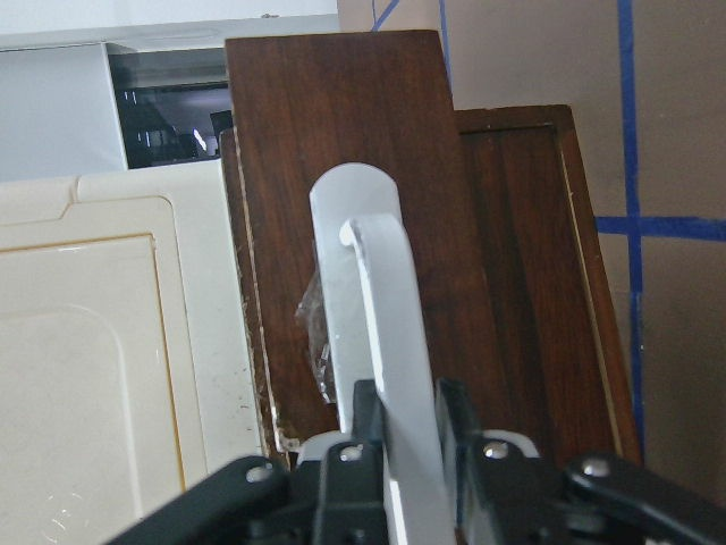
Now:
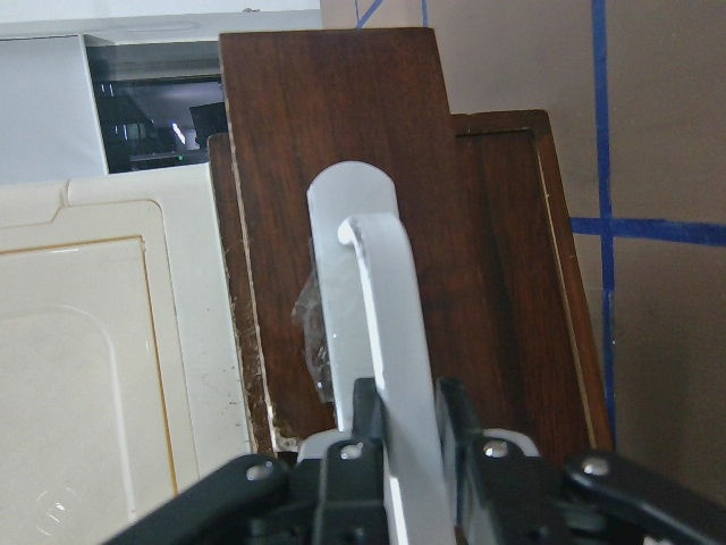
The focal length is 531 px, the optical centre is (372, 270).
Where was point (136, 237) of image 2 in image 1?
[147, 235]
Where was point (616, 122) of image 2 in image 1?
[644, 114]
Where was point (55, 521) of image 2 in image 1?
[61, 526]
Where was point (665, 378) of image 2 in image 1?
[698, 385]
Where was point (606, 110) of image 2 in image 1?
[633, 103]
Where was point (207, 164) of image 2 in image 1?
[219, 160]
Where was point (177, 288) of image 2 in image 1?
[187, 288]
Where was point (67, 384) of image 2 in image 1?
[75, 385]
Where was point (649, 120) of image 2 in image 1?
[680, 112]
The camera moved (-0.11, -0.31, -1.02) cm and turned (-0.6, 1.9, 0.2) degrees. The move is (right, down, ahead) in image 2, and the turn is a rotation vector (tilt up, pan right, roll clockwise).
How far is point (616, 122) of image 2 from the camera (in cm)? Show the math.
In image 1: (644, 114)
Lens distortion: small
Without the rotation = (644, 114) rotated by (0.6, -1.9, -0.2) degrees = (622, 110)
Disparity in y = 110 - 122 = -12 px
Pixels from centre = 110 - 270 = -160 px
Depth = (focal length * move down - pixels from centre * move ahead) / disparity = (531 * (-0.31) - (-160) * (-1.02)) / (-12) = (-164.61 - 163.2) / (-12) = -327.81 / (-12) = 27.3 cm
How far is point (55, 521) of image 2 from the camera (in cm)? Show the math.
In image 1: (61, 526)
Lens distortion: small
Without the rotation = (61, 526) rotated by (0.6, -1.9, -0.2) degrees = (39, 525)
Disparity in x = 39 - 55 = -16 px
Pixels from centre = 39 - 372 = -333 px
Depth = (focal length * move right - pixels from centre * move ahead) / disparity = (531 * (-0.11) - (-333) * (-1.02)) / (-16) = (-58.41 - 339.66) / (-16) = -398.07 / (-16) = 24.9 cm
